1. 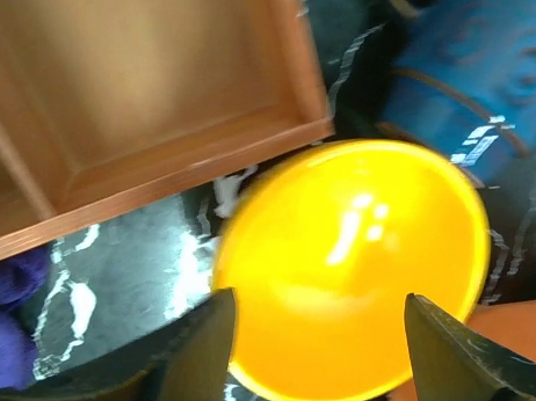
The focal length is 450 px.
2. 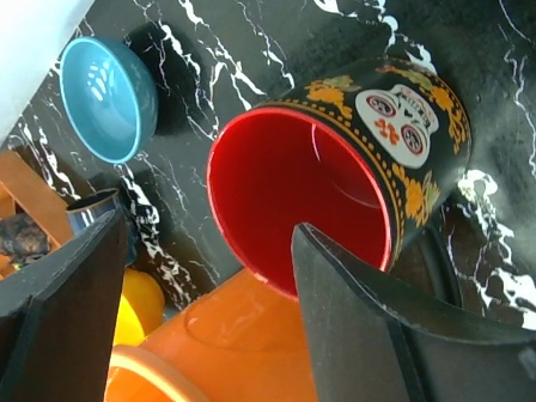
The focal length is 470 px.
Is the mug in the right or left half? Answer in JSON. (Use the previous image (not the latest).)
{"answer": "right"}
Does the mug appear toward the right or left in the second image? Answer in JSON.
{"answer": "right"}
